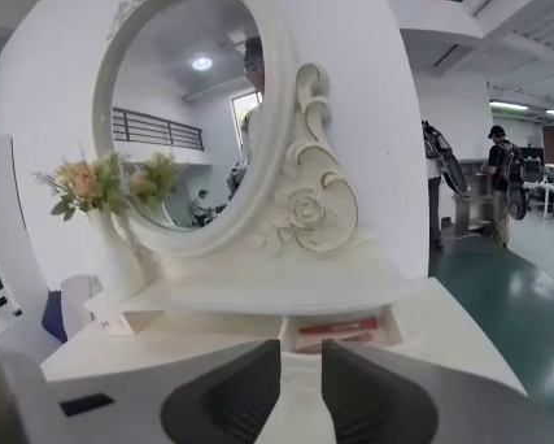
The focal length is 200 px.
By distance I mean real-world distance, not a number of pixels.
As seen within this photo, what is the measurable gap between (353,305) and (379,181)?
21.7 cm

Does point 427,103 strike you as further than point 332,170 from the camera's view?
Yes

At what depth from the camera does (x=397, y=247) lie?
326mm

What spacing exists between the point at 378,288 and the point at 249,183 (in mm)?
252

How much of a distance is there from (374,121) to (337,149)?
7.8 cm

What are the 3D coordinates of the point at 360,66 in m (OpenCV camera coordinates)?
(0.129, -0.263, 0.269)

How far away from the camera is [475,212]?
2.44 metres

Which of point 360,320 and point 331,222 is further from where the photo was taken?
point 331,222

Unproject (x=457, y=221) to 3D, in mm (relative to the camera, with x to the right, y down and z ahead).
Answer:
(2990, -95, 2501)

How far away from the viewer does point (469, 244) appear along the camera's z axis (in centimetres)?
203.7

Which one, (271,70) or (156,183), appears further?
(156,183)

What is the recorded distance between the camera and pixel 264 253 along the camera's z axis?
363mm

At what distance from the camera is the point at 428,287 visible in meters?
0.30

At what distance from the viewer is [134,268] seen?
0.39 meters

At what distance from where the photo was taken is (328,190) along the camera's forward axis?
30.7 centimetres

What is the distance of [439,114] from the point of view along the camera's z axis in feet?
8.21

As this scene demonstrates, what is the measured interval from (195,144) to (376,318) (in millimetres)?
3753

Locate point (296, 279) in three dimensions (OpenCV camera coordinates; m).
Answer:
(0.031, 0.093, 0.304)

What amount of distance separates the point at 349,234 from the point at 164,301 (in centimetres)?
36.2

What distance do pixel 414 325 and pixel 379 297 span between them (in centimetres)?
11.8

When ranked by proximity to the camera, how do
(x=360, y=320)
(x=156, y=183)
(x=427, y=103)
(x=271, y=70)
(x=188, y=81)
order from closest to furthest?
(x=360, y=320) → (x=271, y=70) → (x=156, y=183) → (x=427, y=103) → (x=188, y=81)

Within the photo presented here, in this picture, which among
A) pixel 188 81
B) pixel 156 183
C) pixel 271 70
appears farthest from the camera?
pixel 188 81

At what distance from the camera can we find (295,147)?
11.95 inches
